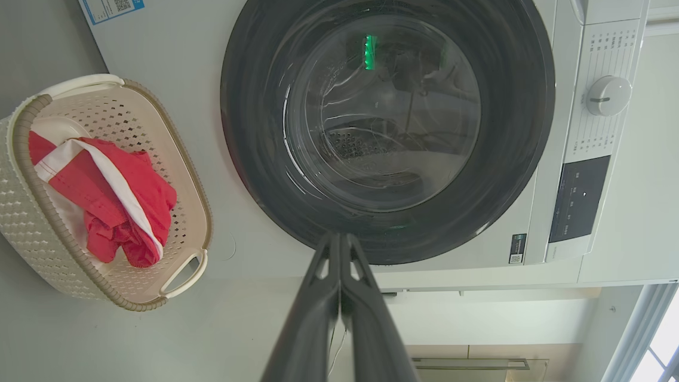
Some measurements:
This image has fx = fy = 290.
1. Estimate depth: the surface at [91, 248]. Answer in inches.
about 14.3 in
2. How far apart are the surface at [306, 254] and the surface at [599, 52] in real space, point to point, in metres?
about 0.533 m
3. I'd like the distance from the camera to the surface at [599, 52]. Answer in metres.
about 0.350 m
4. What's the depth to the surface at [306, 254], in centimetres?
about 55.8 cm
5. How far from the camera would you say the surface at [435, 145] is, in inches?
about 18.4 in
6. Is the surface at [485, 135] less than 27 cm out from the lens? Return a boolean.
false
